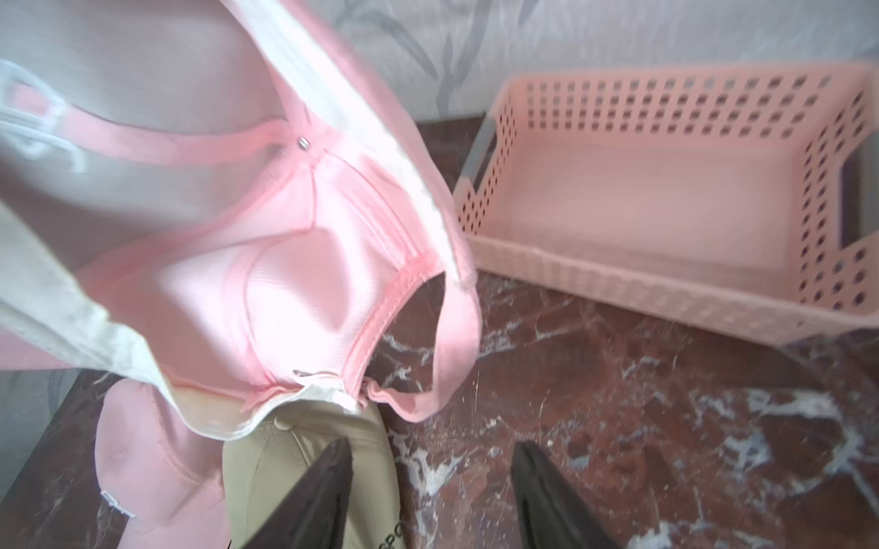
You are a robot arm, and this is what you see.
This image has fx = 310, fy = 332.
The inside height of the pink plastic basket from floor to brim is 73 millimetres.
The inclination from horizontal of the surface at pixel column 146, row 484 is 40°.
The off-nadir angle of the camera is 32°.
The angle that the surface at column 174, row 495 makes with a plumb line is 26°.
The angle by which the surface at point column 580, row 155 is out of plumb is 89°.
